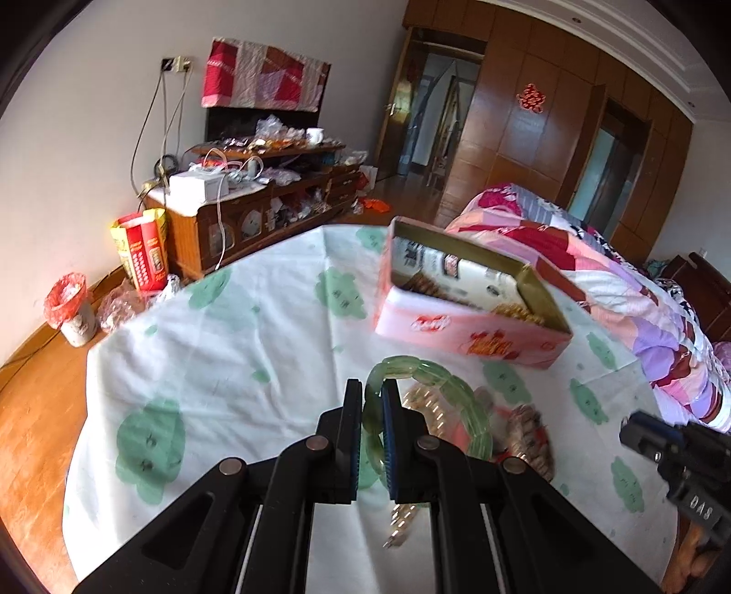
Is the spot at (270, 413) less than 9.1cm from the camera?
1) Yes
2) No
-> 2)
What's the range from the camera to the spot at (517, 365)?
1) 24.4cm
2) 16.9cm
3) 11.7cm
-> 1)
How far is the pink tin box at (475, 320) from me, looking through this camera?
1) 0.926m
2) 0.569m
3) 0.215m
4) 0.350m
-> 3)
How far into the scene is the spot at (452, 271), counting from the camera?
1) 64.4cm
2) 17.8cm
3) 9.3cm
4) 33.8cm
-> 4)
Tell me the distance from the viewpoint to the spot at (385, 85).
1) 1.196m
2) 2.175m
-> 2)
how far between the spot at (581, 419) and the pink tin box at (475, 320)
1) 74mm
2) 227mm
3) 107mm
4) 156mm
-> 4)
